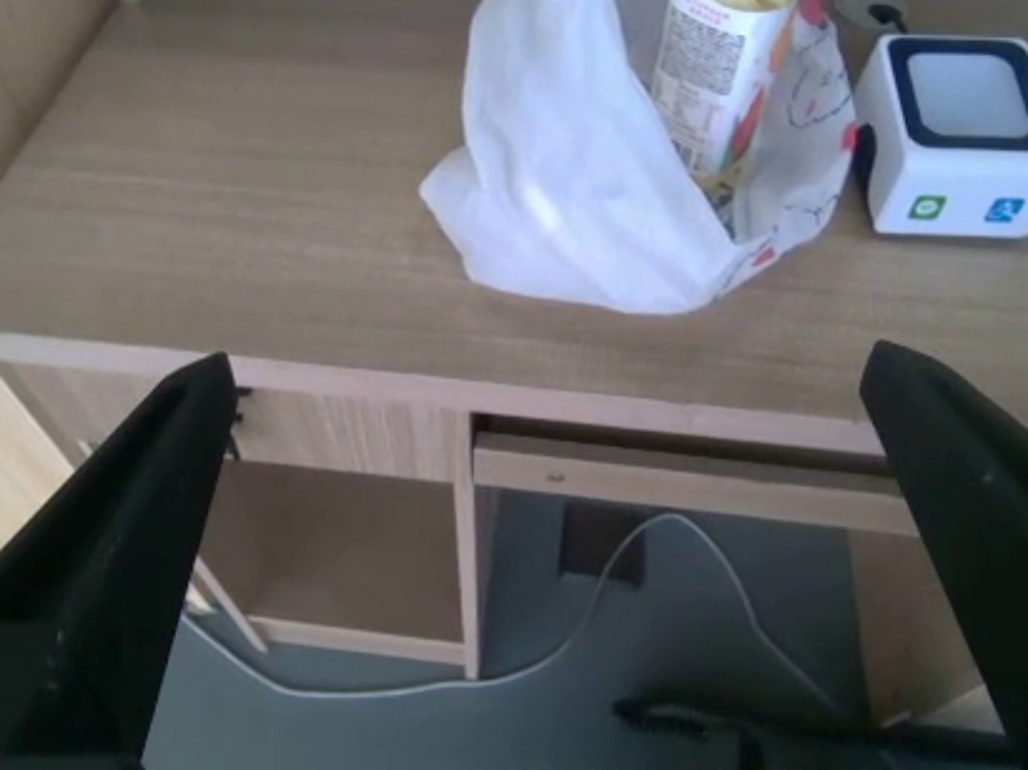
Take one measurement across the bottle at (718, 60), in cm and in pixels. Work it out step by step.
Real span ≈ 6.3 cm
Edges: (664, 47), (776, 74)
Apparent span = √((776 - 664)² + (74 - 47)²) = 115 px
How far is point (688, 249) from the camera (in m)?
0.387
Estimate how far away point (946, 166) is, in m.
0.455
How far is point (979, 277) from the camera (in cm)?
47.9
